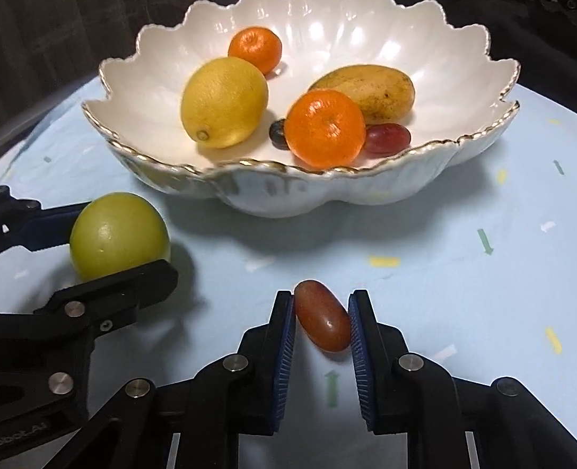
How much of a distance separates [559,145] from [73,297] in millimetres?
328

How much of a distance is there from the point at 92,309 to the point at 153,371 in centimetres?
5.4

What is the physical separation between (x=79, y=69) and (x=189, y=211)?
50.3 centimetres

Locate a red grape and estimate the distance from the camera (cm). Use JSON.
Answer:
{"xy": [386, 139], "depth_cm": 18.0}

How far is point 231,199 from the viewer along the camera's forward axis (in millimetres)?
128

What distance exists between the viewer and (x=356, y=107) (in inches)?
6.53

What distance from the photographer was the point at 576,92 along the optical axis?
25.2 cm

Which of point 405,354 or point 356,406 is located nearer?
point 405,354

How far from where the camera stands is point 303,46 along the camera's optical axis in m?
0.274

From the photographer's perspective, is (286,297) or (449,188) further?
(449,188)

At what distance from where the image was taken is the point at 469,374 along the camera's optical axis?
0.383 feet

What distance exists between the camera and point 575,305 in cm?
12.2

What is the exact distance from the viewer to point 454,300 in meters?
0.139

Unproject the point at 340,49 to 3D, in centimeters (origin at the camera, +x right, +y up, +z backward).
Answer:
(4.6, 17.2, -26.7)

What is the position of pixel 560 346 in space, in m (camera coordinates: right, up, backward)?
(0.131, -0.059, -0.112)

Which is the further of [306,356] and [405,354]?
[306,356]

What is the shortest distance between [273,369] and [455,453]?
0.167 ft

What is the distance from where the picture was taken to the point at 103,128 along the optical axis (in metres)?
0.144

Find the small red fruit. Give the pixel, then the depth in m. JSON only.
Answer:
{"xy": [323, 323], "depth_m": 0.112}
